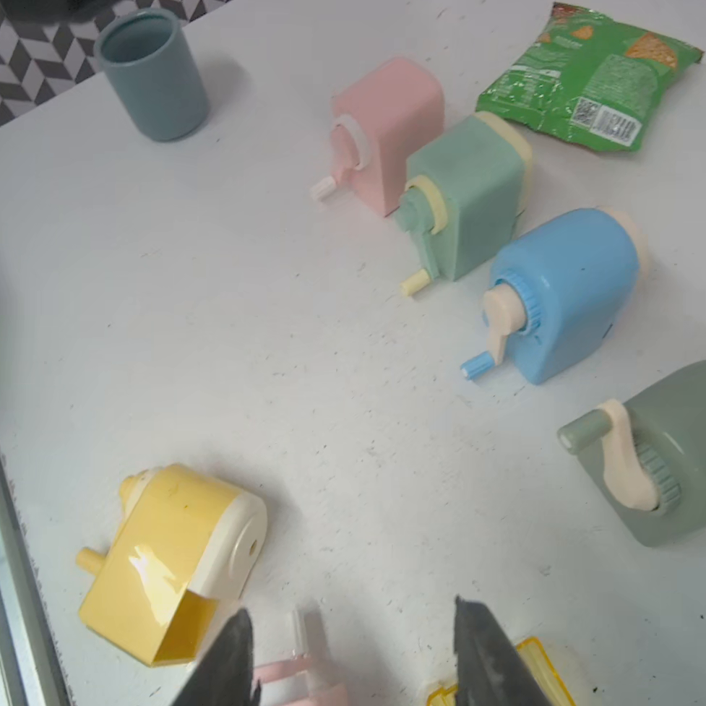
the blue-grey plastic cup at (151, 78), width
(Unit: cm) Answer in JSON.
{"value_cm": 7.3}

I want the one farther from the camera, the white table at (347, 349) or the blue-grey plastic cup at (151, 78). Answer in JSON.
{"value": "blue-grey plastic cup"}

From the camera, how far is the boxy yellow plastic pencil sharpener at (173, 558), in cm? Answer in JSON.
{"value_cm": 24.2}

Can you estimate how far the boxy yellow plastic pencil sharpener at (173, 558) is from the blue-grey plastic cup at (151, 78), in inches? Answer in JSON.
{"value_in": 14.2}

